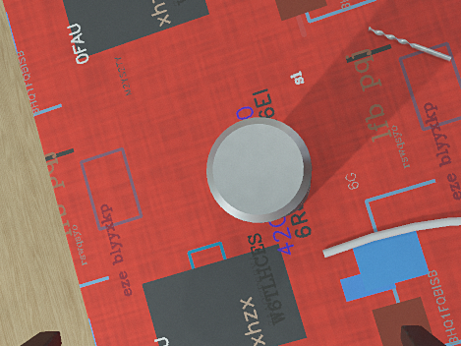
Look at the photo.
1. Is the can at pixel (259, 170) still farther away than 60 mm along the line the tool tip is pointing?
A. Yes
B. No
A
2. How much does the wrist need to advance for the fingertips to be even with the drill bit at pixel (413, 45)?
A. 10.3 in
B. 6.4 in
A
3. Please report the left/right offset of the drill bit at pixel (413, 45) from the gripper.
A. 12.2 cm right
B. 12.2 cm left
A
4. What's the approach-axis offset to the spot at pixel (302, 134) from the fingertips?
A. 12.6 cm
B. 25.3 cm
B
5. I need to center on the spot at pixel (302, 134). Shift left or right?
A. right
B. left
A
